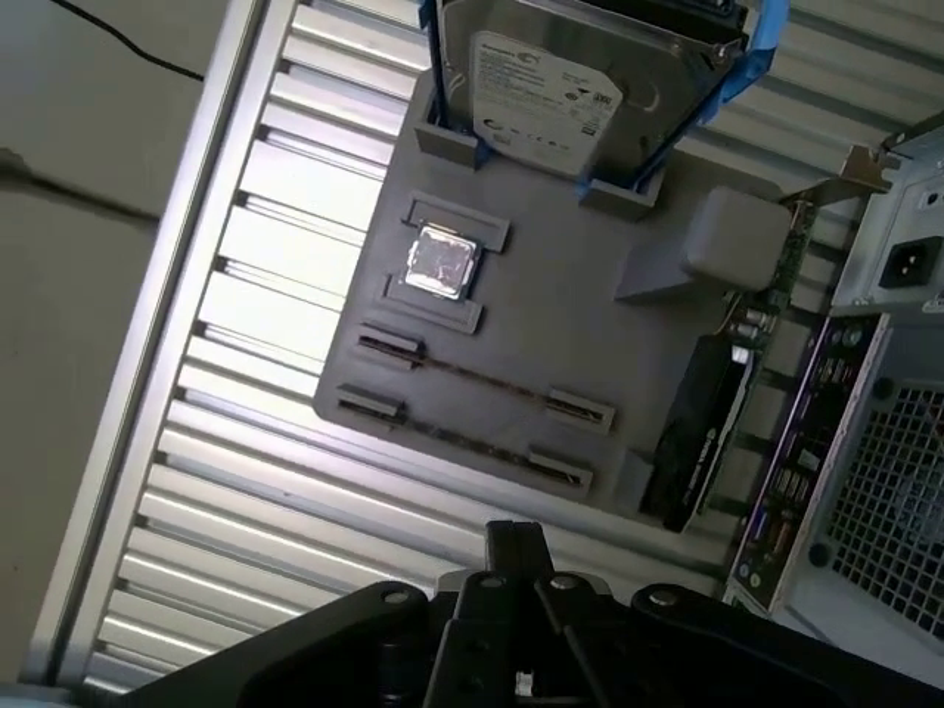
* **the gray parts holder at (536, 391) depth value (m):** 0.33
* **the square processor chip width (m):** 0.04
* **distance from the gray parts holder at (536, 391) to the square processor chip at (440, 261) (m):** 0.09
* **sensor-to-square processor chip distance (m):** 0.31
